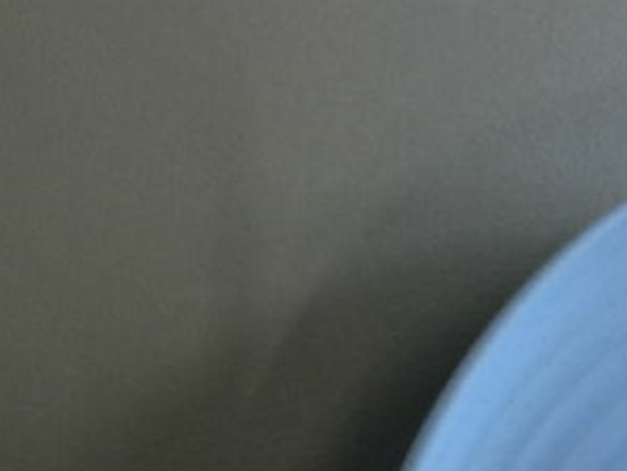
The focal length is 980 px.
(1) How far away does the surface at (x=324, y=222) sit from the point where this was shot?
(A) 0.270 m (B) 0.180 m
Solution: (B)
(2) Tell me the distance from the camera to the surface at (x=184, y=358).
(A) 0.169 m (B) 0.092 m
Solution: (A)
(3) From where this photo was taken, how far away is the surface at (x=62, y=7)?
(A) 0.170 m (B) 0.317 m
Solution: (A)
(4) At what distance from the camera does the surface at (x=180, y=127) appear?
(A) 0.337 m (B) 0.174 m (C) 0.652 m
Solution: (B)
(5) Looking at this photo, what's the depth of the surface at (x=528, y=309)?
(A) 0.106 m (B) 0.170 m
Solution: (B)
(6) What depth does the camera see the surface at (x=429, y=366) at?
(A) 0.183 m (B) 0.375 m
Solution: (A)
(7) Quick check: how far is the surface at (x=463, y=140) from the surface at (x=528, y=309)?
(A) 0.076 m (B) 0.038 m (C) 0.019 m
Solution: (B)
